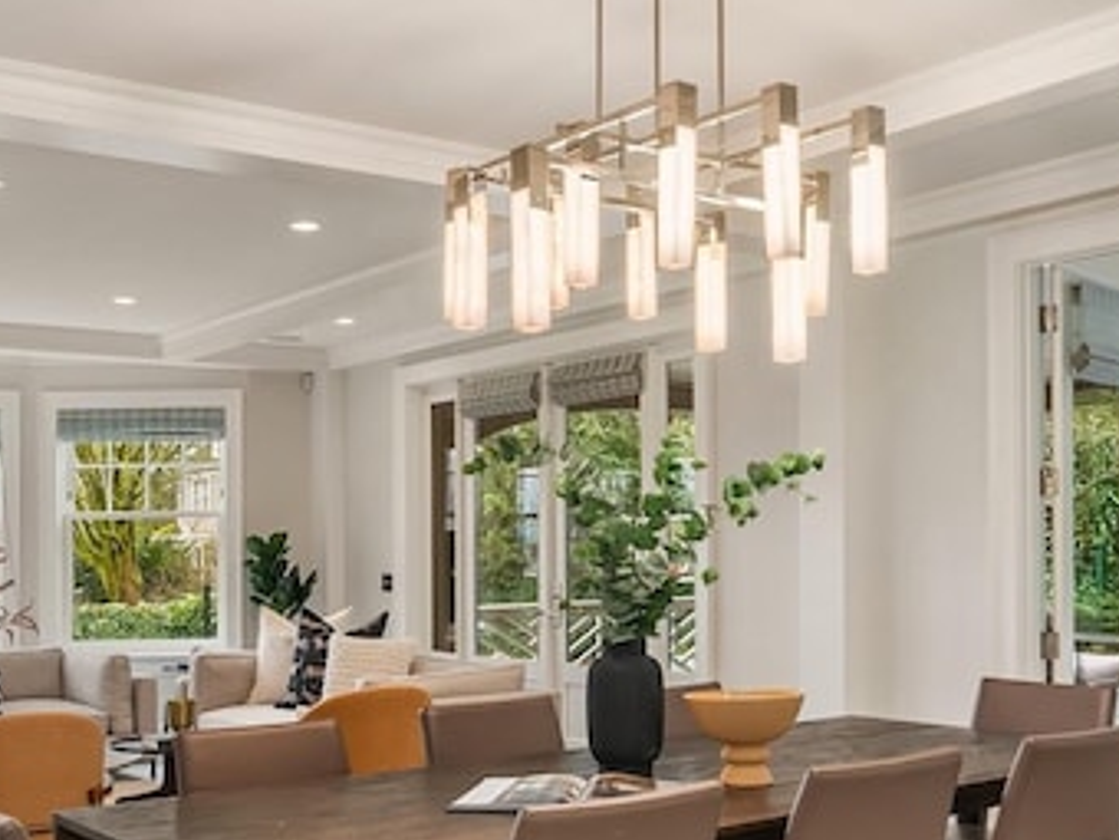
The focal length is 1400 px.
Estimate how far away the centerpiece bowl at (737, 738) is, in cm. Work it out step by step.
Edge pixels: (684, 699), (804, 699)
Physical span ≈ 25.6 cm
Span in the image = 804 - 684 = 120 px
Distance = focal length × physical span / span in the image = 1400 × 25.6 / 120 = 298.7 cm
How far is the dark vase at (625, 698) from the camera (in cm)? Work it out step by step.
Edge pixels: (628, 637), (628, 775)
Physical span ≈ 30.7 cm
Span in the image = 775 - 637 = 138 px
Distance = focal length × physical span / span in the image = 1400 × 30.7 / 138 = 311.4 cm
